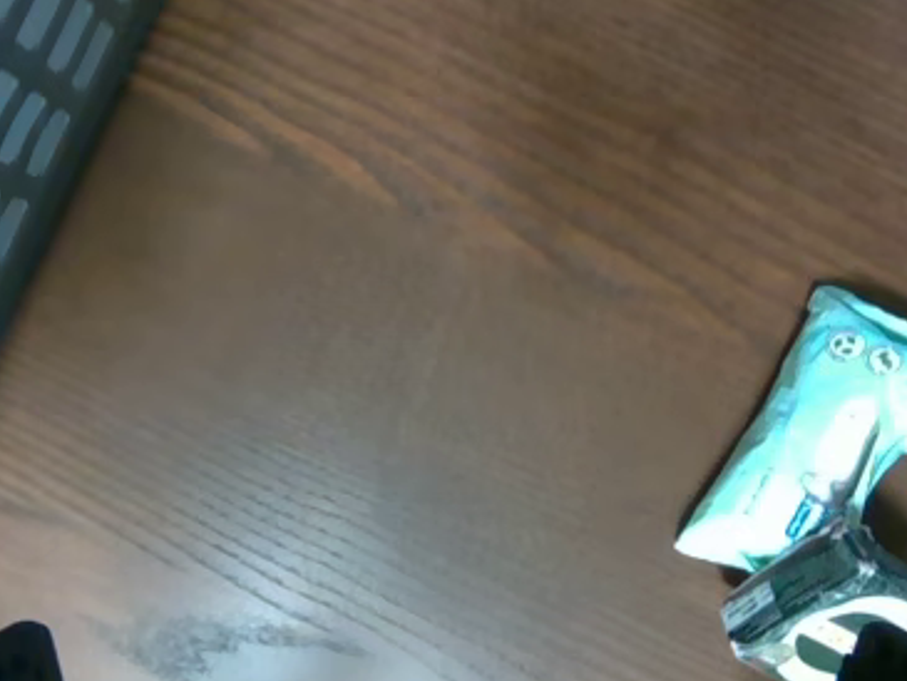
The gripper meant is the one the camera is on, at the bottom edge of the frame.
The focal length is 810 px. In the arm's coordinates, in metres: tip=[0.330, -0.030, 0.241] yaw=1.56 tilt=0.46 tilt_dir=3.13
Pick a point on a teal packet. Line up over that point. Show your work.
Teal packet: pixel (875, 396)
Where the gripper would land: (439, 470)
Gap right in the picture ≈ 0.169 m
Gap up in the picture ≈ 0.034 m
Picture right, in the arm's axes = (cos(yaw), sin(yaw)) = (cos(1.56), sin(1.56)) = (0.011, 1.000)
Picture up, in the arm's axes = (-sin(yaw), cos(yaw)) = (-1.000, 0.011)
Move = gap right × picture right + gap up × picture up = 0.169 × (0.011, 1.000) + 0.034 × (-1.000, 0.011) = (-0.032, 0.169) m
Target = tip + move = (0.330, -0.030) + (-0.032, 0.169) = (0.298, 0.139) m
Length of the move = √((-0.032)² + 0.169²) = 0.172 m
Lined up before the move (within 0.02 m)? 0.172 ≥ 0.02, so no
